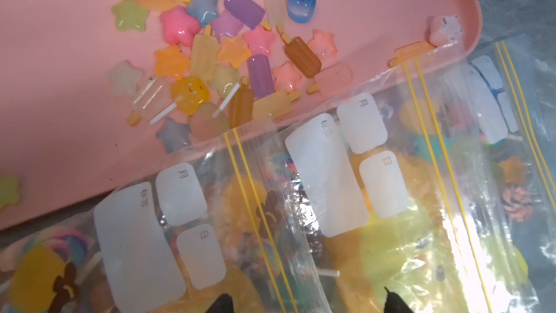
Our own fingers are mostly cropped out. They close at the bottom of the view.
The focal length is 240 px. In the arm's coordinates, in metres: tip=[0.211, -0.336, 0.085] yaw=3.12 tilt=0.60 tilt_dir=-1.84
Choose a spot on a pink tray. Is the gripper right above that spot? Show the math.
Pink tray: at (53, 133)
Going straight down, the gripper lands at: (299, 277)
Gap right in the picture ≈ -0.147 m
Gap up in the picture ≈ 0.077 m
Picture right, in the arm's axes = (cos(yaw), sin(yaw)) = (cos(3.12), sin(3.12)) = (-1.000, 0.022)
Picture up, in the arm's axes = (-sin(yaw), cos(yaw)) = (-0.022, -1.000)
Move = gap right × picture right + gap up × picture up = -0.147 × (-1.000, 0.022) + 0.077 × (-0.022, -1.000) = (0.145, -0.080) m
Goal = tip + move = (0.211, -0.336) + (0.145, -0.080) = (0.356, -0.416) m
Distance to move = √(0.145² + (-0.080)²) = 0.166 m
Lined up (within 0.02 m)? 0.166 ≥ 0.02, so no
